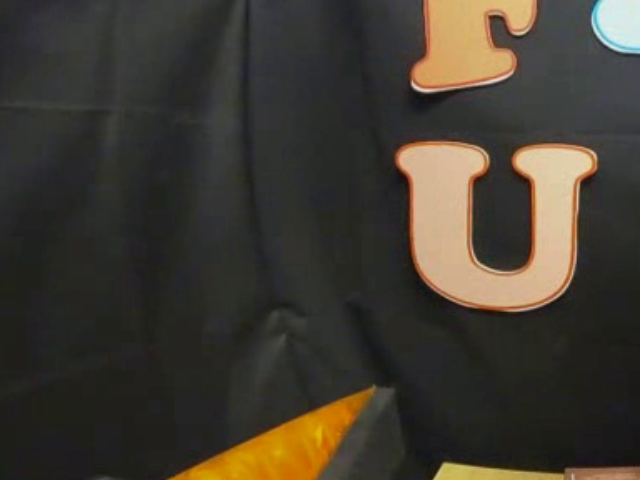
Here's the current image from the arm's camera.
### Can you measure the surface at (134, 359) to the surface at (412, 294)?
498 mm.

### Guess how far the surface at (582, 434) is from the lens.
815 mm.

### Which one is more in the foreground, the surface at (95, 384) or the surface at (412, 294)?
The surface at (95, 384).

